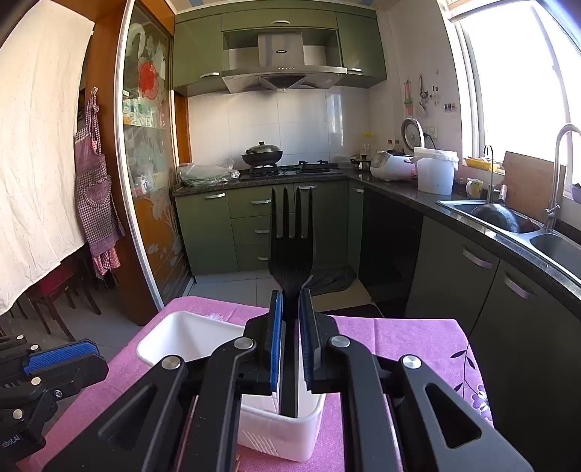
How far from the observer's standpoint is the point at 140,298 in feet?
3.845

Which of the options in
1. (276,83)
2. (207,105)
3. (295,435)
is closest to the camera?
(295,435)

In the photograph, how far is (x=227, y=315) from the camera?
0.407m

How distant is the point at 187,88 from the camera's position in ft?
4.813

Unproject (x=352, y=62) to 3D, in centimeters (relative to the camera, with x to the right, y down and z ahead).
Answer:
(49.8, -139.9, 143.0)

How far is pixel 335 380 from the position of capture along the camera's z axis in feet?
0.213

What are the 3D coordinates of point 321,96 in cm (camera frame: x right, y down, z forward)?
(29.3, -129.9, 187.2)

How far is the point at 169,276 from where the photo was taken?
138.3 cm

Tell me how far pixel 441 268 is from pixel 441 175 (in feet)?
1.607

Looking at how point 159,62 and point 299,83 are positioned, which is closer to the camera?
point 159,62

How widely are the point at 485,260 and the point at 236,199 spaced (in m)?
1.477

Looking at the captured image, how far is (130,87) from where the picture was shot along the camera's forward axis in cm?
87.1

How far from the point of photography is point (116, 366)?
260 millimetres

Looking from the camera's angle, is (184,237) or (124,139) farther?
(184,237)

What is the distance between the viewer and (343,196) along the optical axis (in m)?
1.657

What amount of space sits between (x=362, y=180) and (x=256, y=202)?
2.412 feet

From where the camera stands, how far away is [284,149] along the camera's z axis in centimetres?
200.8

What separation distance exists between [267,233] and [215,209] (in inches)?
16.81

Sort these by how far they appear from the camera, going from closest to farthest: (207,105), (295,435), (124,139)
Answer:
(295,435) → (124,139) → (207,105)

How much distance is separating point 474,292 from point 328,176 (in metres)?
1.260

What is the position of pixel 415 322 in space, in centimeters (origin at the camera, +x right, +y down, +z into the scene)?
(22.1, 15.0, 34.6)

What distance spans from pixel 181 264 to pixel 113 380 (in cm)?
149.1
